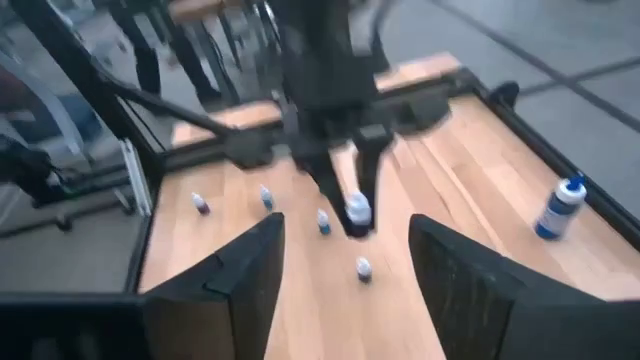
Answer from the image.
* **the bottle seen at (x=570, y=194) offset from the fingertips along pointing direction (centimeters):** 26.8
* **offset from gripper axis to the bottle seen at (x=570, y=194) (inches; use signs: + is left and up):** -11.7, -3.9
